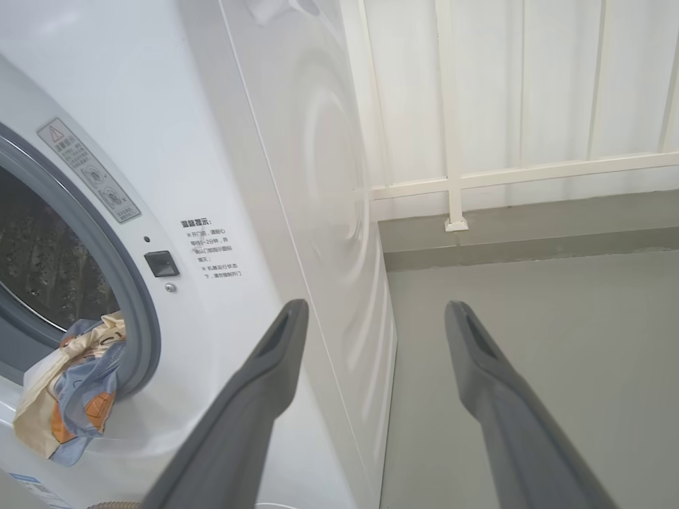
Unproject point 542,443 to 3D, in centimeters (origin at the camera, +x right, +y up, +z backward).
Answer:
(3.8, -3.5, -5.8)

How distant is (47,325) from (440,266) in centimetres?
98.0

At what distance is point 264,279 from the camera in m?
0.260

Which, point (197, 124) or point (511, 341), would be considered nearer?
point (197, 124)

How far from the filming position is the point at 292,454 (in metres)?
0.357

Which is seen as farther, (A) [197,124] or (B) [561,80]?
(B) [561,80]

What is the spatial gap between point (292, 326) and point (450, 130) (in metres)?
1.107

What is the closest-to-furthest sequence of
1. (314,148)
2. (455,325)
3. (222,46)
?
(455,325), (222,46), (314,148)

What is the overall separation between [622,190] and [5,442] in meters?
1.642

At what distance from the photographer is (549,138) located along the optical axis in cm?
103.3

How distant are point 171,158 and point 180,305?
0.140m

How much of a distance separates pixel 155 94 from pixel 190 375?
0.263 metres

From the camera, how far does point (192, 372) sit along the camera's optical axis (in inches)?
14.00

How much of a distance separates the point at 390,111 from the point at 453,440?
0.946 metres

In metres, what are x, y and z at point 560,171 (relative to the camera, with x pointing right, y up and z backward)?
(0.684, 0.258, -1.032)

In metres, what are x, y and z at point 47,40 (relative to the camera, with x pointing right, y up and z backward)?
(-0.170, 0.125, -0.217)

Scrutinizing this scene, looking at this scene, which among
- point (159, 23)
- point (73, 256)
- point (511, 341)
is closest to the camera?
point (159, 23)

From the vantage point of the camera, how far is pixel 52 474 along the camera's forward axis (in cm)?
51.7

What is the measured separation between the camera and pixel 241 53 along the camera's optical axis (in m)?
0.246

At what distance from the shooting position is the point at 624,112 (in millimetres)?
951

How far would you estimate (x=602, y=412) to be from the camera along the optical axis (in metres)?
0.544

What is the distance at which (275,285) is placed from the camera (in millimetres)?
266

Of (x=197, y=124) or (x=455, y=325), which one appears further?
(x=197, y=124)
